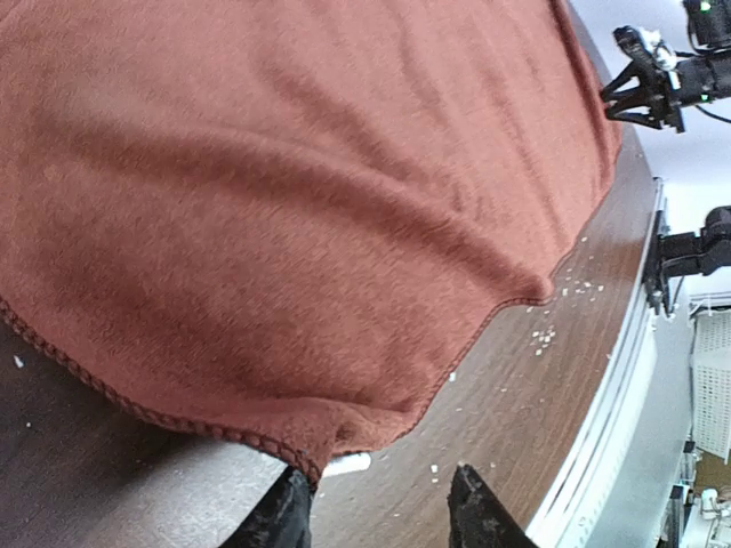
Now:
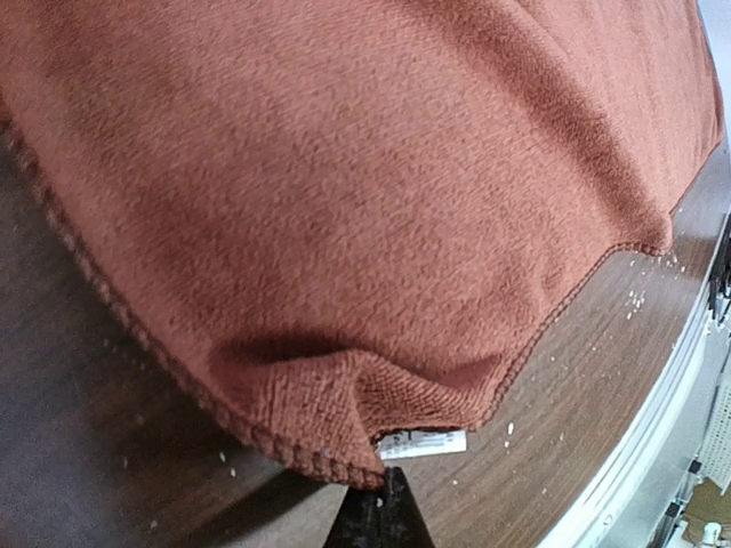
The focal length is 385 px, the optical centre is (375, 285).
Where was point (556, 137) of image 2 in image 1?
[416, 245]
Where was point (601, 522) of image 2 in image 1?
[575, 524]
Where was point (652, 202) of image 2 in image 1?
[519, 266]
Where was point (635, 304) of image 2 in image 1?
[543, 340]
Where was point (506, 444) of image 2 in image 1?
[434, 480]
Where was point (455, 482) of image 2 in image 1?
[396, 514]
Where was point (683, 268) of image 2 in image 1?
[601, 287]
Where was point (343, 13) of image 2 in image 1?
[232, 224]
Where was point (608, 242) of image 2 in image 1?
[491, 303]
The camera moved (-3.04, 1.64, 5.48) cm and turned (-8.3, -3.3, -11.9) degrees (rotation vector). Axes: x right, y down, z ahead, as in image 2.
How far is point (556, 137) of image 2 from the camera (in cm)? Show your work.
Same point in image 1: (416, 245)
Lens distortion: too large to triangulate
Estimated depth ~ 12.6 cm
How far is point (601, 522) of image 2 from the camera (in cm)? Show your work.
Same point in image 1: (575, 524)
Lens distortion: too large to triangulate
Estimated depth ~ 24.4 cm
